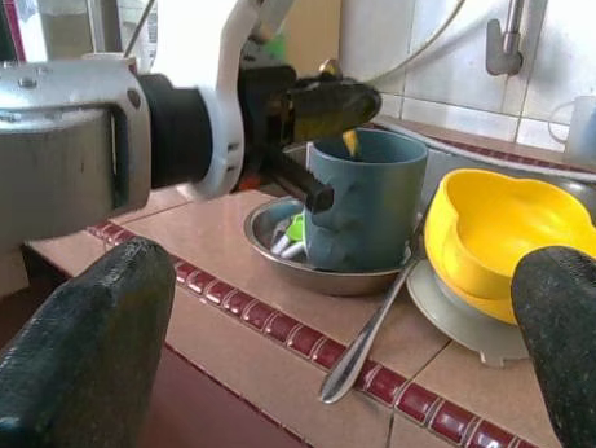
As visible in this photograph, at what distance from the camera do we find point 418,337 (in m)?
0.313

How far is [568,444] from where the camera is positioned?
79mm

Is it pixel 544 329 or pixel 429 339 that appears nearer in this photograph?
pixel 544 329

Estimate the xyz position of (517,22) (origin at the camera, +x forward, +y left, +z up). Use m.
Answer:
(0.675, -0.283, 0.259)

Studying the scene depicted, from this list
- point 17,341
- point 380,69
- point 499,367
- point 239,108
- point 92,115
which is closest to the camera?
point 17,341

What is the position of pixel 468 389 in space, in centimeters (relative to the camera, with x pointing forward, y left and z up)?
(27.2, -9.0, -8.7)

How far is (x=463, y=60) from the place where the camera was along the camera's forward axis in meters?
0.765

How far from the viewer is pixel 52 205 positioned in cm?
16.6

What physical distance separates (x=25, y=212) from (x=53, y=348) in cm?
11.6

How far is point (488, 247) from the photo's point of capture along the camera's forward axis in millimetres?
332

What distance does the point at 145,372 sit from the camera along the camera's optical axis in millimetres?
82

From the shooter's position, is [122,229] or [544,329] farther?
[122,229]

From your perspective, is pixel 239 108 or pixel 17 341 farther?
pixel 239 108

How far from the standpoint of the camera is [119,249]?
90 millimetres

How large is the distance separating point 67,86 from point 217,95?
0.054 m

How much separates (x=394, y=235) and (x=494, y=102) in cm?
49.9

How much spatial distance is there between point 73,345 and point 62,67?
142mm

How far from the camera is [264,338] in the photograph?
32.4 centimetres

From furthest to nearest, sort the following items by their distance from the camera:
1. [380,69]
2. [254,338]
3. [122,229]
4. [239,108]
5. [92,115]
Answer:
[380,69], [122,229], [254,338], [239,108], [92,115]

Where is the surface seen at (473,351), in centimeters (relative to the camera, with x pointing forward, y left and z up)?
(30.1, -10.3, -7.4)

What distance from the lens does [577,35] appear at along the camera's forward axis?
2.164ft

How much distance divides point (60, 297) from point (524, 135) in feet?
2.514

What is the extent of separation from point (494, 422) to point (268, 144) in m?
0.172
